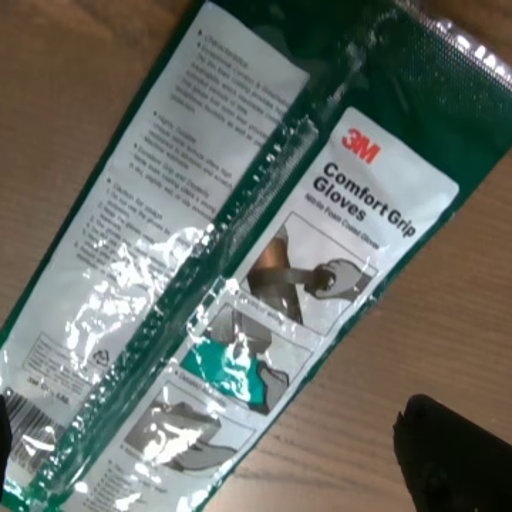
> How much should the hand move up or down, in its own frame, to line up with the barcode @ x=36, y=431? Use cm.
The up/down offset of the barcode @ x=36, y=431 from the tool axis, in the tool frame, is 10.3 centimetres down.
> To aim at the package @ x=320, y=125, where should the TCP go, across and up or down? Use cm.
For a straight-on approach to the package @ x=320, y=125, shift the end effector 4.8 centimetres to the right and 3.9 centimetres up.
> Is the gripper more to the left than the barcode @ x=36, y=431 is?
No.
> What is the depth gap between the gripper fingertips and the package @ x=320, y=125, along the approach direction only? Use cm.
The axial distance from the jaws to the package @ x=320, y=125 is 11.3 centimetres.
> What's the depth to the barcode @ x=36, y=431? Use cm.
The camera is separated from the barcode @ x=36, y=431 by 22.4 centimetres.
